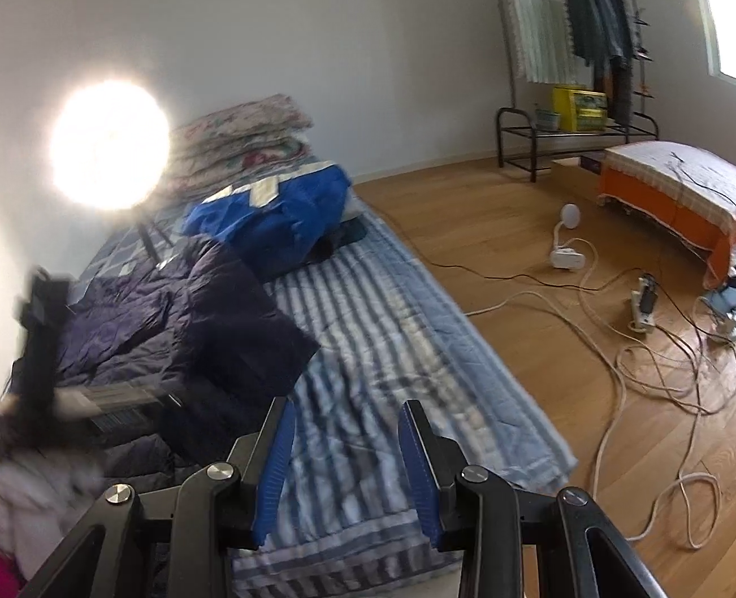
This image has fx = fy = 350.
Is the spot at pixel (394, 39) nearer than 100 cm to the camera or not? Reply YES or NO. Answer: NO
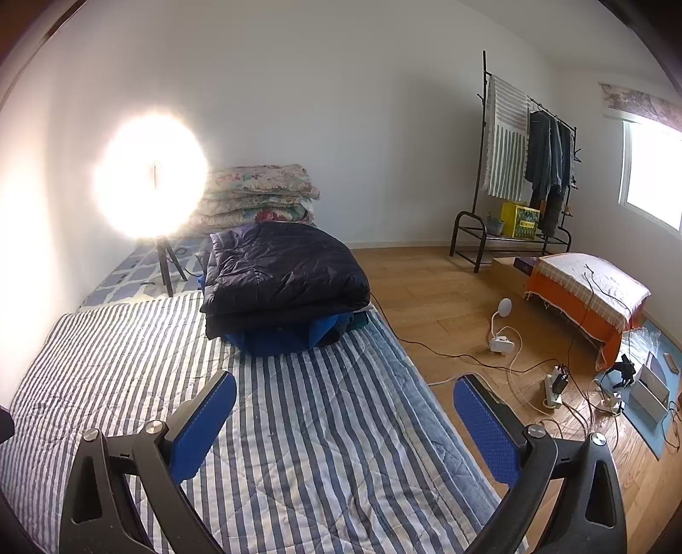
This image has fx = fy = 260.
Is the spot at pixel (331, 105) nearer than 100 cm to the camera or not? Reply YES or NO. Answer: NO
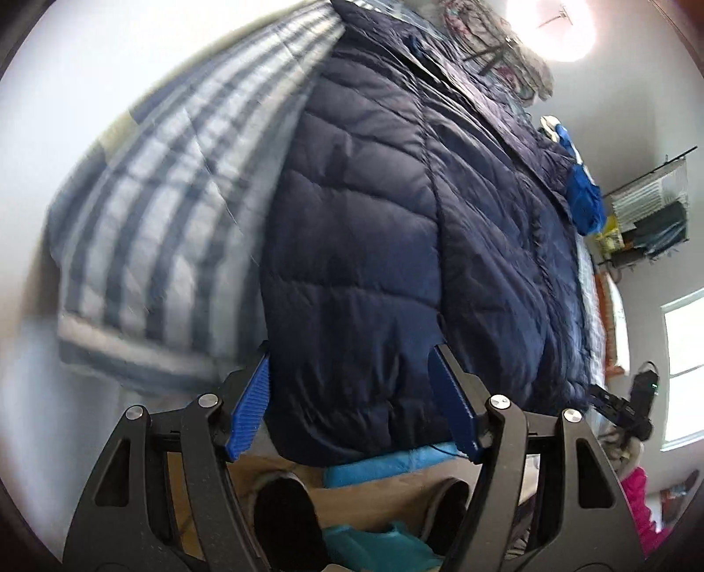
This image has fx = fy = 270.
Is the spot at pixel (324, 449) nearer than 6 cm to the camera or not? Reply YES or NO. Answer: NO
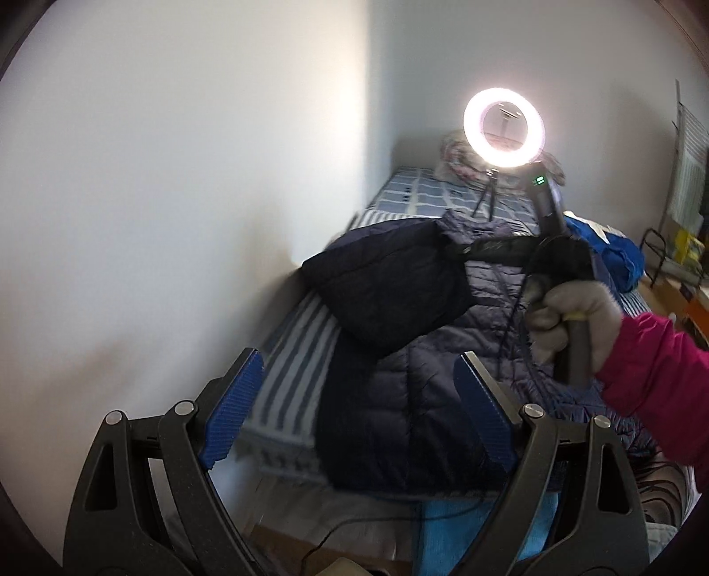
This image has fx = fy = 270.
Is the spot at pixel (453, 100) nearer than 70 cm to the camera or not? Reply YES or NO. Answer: NO
